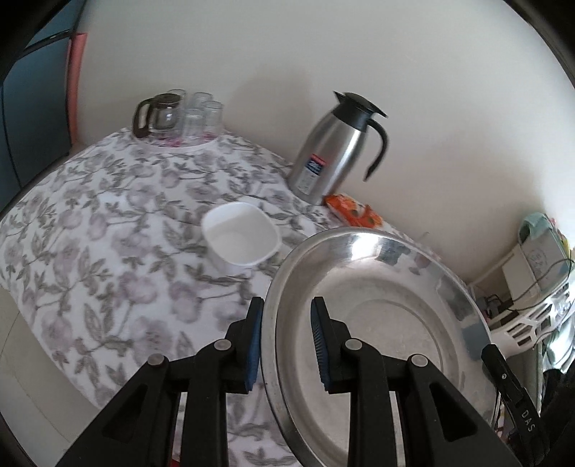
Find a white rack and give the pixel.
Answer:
(520, 323)

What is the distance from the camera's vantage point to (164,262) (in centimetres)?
30.1

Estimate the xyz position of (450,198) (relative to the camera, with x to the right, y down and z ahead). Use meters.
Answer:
(0.499, -0.149, 0.523)

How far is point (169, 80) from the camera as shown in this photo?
518 mm

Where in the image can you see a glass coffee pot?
[157, 115]

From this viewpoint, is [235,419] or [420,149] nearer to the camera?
[235,419]

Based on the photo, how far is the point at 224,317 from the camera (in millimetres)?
291

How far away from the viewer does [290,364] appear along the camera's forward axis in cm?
12.5

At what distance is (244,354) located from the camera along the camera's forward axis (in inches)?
2.96

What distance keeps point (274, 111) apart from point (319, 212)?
32.2 cm

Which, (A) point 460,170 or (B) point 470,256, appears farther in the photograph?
(B) point 470,256

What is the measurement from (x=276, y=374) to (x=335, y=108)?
0.470 metres

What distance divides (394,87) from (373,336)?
0.568 m

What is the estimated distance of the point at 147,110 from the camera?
15.50 inches

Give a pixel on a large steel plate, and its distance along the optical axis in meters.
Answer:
(377, 323), 0.167 meters

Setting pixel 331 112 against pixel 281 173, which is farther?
pixel 281 173

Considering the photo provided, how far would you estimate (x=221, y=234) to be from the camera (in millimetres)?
362

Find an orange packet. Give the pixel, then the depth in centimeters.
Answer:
(354, 210), 51.5 centimeters

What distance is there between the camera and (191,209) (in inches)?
14.69

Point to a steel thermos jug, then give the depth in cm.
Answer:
[334,151], 42.6 cm

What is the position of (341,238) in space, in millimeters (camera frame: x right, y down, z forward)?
(44, -7, 173)

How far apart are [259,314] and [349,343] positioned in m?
0.048

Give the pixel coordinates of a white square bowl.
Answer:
(240,236)
